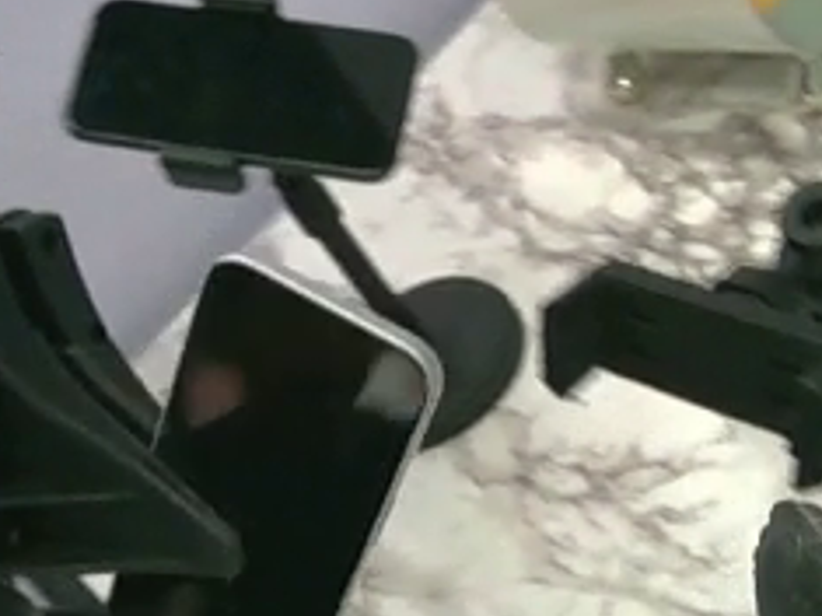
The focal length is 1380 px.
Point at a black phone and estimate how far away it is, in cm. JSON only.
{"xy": [222, 85], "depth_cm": 58.3}
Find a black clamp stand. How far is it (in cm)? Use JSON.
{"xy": [795, 341], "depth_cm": 28.6}
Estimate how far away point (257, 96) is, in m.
0.580
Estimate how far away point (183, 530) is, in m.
0.393
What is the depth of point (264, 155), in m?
0.570
